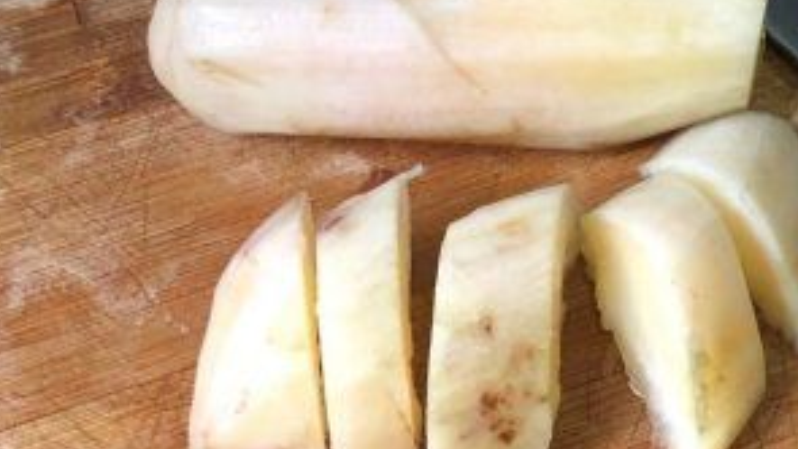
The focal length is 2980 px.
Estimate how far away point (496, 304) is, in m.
0.675
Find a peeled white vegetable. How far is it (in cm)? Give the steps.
Pixel: (461, 28)
Opposite edges: (147, 33), (758, 28)
Apparent size = √((758 - 147)² + (33 - 28)²) = 611 px
True size ≈ 14.6 cm
Depth = focal length × true size / apparent size = 2980 × 14.6 / 611 = 71.2 cm
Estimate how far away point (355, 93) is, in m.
0.712
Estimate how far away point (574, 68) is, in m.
0.711
